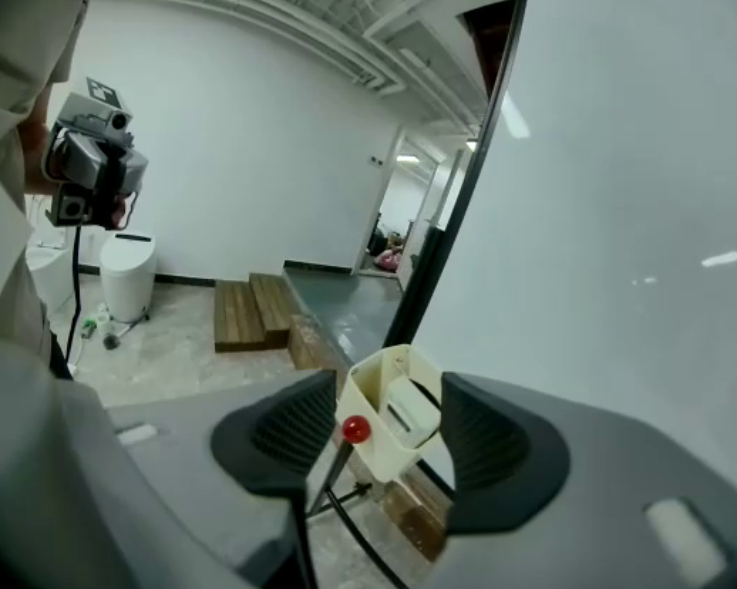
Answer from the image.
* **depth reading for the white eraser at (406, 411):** 0.2 m
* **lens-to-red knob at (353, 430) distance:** 0.2 m
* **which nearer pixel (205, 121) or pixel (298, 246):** Pixel (205, 121)
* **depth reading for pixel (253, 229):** 1.9 m
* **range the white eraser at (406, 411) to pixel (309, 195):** 2.3 m
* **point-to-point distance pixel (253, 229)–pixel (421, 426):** 2.3 m
